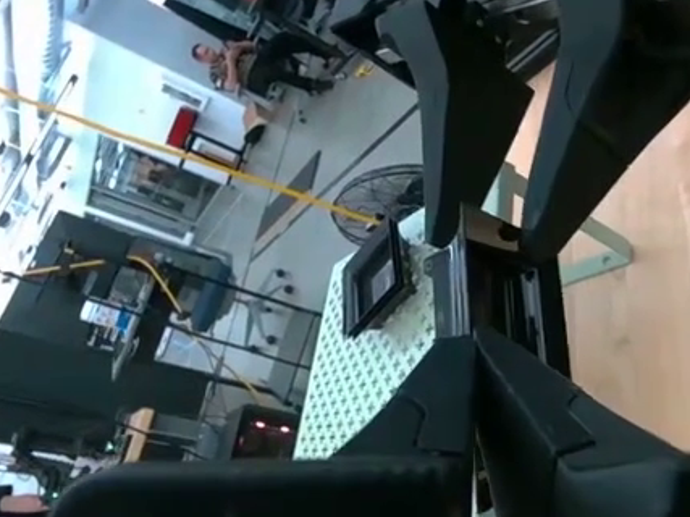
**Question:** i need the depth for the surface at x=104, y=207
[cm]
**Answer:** 463.3 cm.

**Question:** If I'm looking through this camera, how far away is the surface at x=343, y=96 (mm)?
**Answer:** 4271 mm.

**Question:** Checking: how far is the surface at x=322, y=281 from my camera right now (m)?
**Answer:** 3.063 m.

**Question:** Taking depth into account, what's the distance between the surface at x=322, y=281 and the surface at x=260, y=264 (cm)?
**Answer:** 147.6 cm.

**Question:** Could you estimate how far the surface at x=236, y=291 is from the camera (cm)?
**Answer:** 309.0 cm.

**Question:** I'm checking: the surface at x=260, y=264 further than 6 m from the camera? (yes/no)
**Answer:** No.

